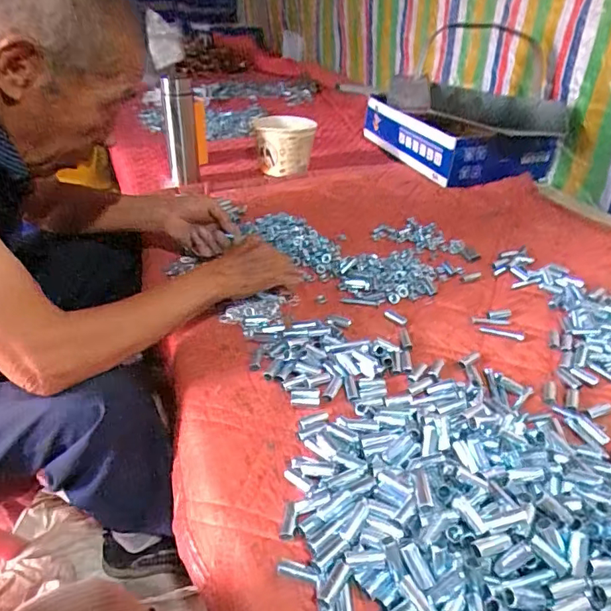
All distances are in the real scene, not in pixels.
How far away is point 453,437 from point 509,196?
29.32 inches

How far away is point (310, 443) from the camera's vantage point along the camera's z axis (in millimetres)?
525

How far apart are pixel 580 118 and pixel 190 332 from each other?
3.285 feet

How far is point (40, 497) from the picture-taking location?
94.8cm

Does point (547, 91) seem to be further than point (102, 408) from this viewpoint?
Yes

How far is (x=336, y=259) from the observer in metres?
0.833

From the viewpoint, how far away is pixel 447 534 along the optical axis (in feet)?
1.342

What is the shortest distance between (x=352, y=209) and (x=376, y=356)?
46.3cm

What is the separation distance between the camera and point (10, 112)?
0.541 meters

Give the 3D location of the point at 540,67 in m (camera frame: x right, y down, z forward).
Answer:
(0.551, -0.559, 1.163)

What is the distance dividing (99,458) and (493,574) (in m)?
0.426

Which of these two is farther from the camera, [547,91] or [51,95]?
[547,91]

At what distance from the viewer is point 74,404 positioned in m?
0.536

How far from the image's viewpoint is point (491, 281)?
2.683ft

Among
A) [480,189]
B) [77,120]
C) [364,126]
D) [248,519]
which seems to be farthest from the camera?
[364,126]

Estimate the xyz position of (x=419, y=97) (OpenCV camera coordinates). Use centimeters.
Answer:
(26.1, -47.8, 113.6)

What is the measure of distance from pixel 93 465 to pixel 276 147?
77.3 centimetres

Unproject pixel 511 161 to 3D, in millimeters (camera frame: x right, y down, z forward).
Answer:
(477, -334, 1148)

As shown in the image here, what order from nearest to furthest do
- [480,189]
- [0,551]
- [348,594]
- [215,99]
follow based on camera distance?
[348,594] < [0,551] < [480,189] < [215,99]

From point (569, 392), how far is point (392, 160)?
807mm

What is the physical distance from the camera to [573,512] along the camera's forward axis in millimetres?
432

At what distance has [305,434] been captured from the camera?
53.5 centimetres

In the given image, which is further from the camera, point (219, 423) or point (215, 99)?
point (215, 99)
